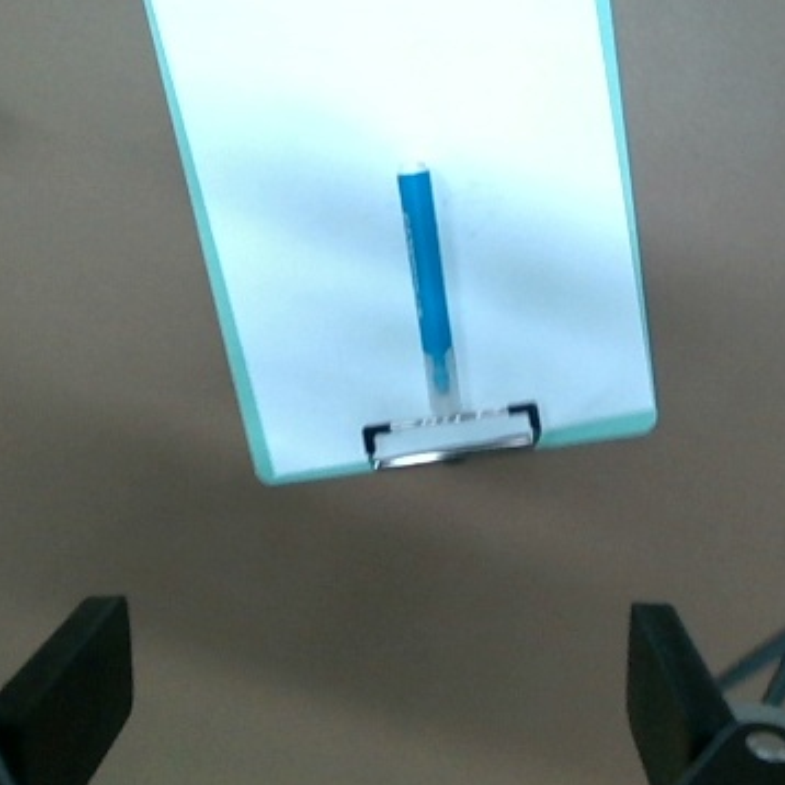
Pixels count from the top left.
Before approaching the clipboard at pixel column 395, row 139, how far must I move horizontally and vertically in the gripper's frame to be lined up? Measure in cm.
Move the gripper 1.1 cm left and 11.7 cm up.
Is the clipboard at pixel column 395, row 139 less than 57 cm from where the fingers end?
yes
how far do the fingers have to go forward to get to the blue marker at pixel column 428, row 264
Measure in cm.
Looks like 27.2 cm.
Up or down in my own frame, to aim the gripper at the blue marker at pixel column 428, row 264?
Move up.
